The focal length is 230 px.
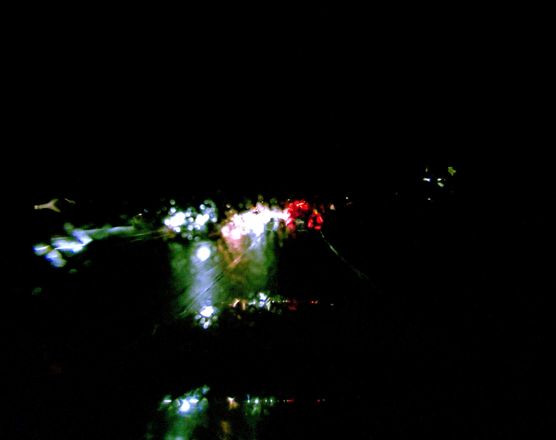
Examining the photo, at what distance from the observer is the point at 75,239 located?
19.6ft

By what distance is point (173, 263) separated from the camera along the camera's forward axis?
22.5ft

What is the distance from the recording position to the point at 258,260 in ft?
23.6

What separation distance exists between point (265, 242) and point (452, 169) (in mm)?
9990

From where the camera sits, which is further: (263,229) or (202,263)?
(263,229)

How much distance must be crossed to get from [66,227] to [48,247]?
72cm

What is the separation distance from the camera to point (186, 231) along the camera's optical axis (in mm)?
14319

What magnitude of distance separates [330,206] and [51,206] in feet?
201

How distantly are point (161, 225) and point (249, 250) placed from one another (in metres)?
8.49

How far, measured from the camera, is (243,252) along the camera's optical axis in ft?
29.0

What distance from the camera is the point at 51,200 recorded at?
170ft

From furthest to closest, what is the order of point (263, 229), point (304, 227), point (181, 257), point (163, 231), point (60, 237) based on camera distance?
point (263, 229) → point (163, 231) → point (304, 227) → point (181, 257) → point (60, 237)

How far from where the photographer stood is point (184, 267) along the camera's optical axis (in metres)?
6.41

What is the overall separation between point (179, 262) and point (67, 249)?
256 cm

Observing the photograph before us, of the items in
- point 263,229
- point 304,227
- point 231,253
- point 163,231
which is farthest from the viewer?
point 263,229

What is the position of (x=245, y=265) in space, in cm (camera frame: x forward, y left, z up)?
(683, 97, -133)

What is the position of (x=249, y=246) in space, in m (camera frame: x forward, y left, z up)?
(10.32, 1.28, -1.17)

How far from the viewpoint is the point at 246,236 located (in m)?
14.4

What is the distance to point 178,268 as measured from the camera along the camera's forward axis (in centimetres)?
633

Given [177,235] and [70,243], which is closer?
[70,243]

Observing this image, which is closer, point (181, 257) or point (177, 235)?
point (181, 257)

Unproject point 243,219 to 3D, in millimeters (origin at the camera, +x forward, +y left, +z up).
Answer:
(25274, 3885, 114)

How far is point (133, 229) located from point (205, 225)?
3.86m
